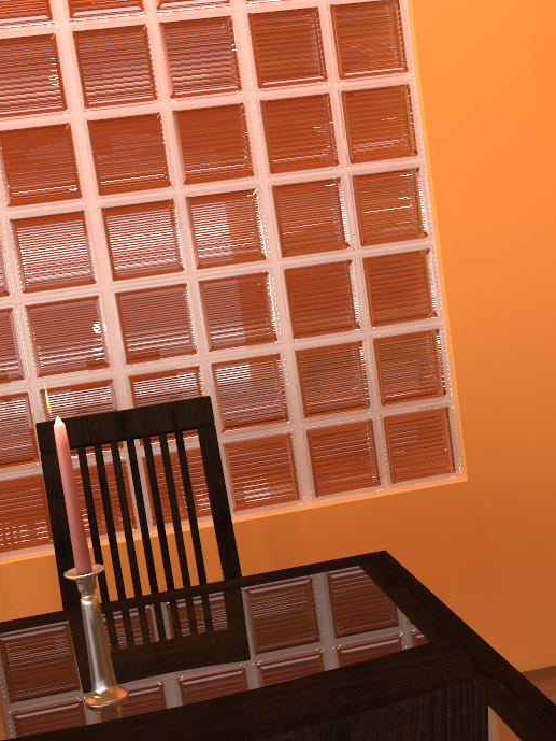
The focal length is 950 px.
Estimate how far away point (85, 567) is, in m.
0.914
